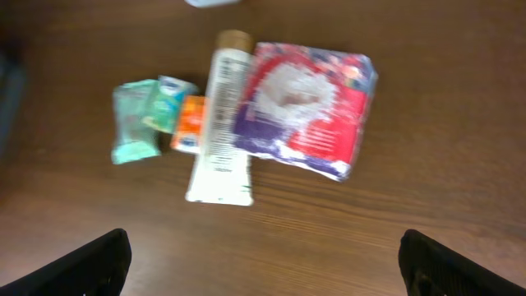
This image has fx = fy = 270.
Suppose a haze effect is added that grows stronger toward the bottom of the picture; which of the orange packet at <185, 143> or the tan cap at <233, 39> looks hazier? -> the orange packet
If y counts upward from the bottom of the image, does max(y of the orange packet at <185, 143>, y of the tan cap at <233, 39>) equal the y of the orange packet at <185, 143>? -> no
